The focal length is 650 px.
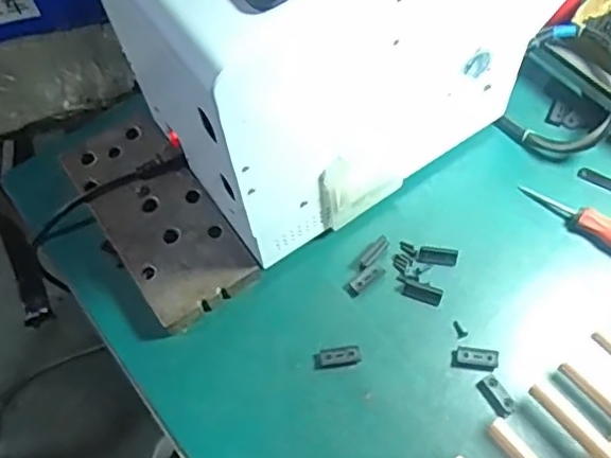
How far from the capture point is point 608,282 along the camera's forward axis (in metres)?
0.604

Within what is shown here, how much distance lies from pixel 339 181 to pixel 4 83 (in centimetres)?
73.5

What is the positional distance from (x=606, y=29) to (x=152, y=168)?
20.59 inches

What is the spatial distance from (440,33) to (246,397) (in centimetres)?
34.3

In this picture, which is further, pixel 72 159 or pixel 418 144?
pixel 72 159

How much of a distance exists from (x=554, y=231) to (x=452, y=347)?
16.4 centimetres

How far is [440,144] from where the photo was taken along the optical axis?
0.636 m

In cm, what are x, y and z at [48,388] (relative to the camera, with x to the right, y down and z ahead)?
(-57.6, 35.8, 146.2)

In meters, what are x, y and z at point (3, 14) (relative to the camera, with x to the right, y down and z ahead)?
(-0.472, -0.336, 1.021)

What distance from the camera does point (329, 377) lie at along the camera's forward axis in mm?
575

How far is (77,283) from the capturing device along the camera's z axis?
64.4 centimetres

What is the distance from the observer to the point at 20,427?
1.428 metres

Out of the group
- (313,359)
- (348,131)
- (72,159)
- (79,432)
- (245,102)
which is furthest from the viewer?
(79,432)

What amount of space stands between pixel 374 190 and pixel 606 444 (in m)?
0.286

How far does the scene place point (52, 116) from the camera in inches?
40.77

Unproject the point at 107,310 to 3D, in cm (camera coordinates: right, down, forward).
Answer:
(-19.0, 7.8, 62.5)

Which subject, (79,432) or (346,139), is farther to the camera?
(79,432)

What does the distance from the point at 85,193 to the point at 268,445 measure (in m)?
0.302

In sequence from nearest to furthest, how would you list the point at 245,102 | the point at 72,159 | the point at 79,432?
1. the point at 245,102
2. the point at 72,159
3. the point at 79,432

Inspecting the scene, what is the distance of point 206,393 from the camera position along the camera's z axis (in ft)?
1.908

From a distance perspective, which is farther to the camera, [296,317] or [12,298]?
[12,298]

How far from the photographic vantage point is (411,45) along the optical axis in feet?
1.550

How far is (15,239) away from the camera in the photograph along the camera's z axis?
160.7 cm
